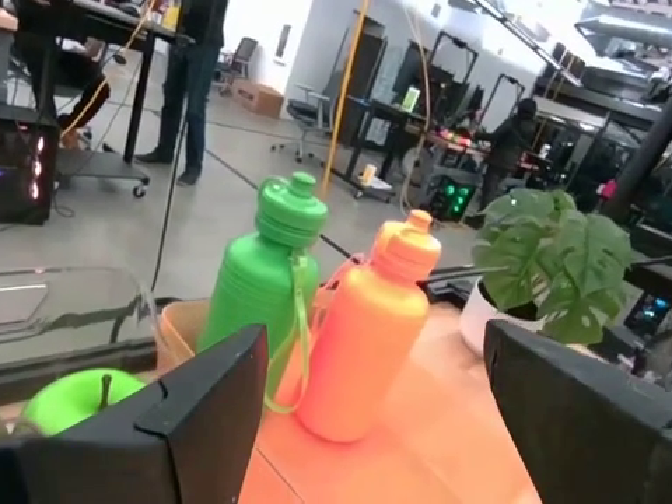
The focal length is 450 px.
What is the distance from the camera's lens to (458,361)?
0.572 metres

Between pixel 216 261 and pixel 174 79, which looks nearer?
pixel 216 261

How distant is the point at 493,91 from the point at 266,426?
18.004 feet

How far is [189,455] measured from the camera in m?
0.063

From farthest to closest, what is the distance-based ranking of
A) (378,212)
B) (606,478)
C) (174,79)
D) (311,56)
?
(311,56)
(378,212)
(174,79)
(606,478)

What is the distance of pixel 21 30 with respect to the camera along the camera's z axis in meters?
2.343

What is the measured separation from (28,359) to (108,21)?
2.516 metres

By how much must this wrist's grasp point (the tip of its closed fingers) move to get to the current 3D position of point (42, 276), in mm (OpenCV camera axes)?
(-185, -5, 158)

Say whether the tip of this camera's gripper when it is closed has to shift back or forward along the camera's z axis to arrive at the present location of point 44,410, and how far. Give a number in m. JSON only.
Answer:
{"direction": "forward", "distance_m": 0.109}

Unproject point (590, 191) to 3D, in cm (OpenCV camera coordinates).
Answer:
(280.3, -67.2, 500.4)

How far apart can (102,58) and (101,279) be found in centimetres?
295.5

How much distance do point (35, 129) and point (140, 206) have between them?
75.9 cm

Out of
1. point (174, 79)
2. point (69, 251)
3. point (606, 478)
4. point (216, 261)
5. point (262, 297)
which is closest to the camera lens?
point (606, 478)

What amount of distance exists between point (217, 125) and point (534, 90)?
3.604 m

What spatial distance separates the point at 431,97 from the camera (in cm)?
454.8

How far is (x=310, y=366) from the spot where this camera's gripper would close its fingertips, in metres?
0.267

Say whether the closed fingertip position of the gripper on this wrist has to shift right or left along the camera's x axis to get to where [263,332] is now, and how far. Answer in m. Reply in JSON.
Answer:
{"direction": "left", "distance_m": 0.026}

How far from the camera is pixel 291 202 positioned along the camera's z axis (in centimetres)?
29.5

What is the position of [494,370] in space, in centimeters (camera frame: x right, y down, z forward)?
(3.5, 2.6, 10.1)

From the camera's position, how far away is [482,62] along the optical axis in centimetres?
518.5

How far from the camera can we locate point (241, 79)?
5.911 metres

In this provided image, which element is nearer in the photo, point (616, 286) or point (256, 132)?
point (616, 286)

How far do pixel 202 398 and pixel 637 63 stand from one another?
20.320 feet

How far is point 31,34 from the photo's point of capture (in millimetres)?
2383

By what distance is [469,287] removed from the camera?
2.416ft

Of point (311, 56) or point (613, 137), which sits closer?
point (613, 137)

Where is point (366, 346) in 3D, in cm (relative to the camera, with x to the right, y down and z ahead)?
(2.2, 7.0, 33.4)
